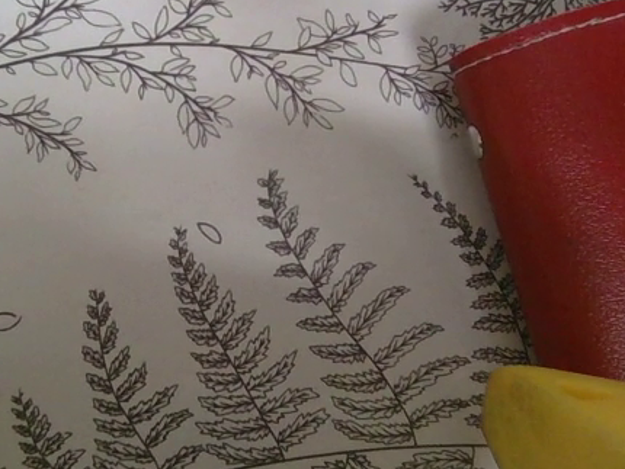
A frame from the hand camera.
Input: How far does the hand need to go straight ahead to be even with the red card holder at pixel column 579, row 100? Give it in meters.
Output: roughly 0.025 m
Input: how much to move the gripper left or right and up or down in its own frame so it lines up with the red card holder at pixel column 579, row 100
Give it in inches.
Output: 2.3 in to the right and 1.6 in up
